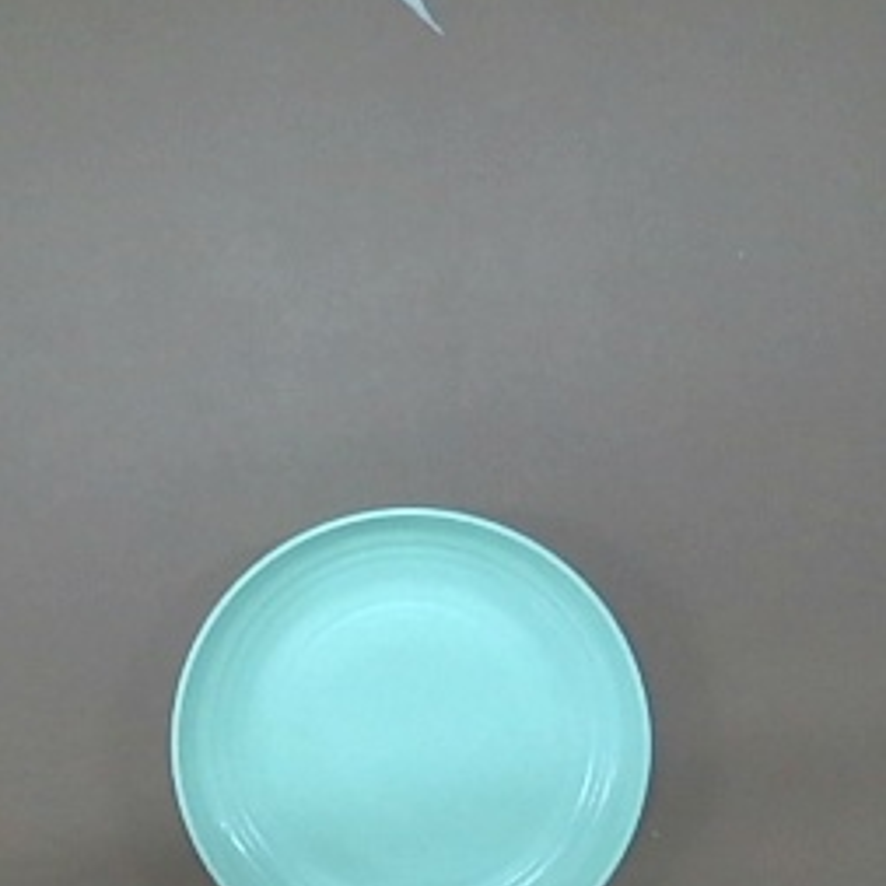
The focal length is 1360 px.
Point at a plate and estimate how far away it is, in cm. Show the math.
Position in the image: (414, 726)
Edge pixels: (173, 744), (649, 744)
Size in the image = 649 - 173 = 476 px
True size ~ 19.6 cm
Depth = focal length * true size / size in the image = 1360 * 19.6 / 476 = 56.0 cm
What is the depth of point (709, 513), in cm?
57.6
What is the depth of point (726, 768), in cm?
58.4
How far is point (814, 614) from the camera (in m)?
0.579
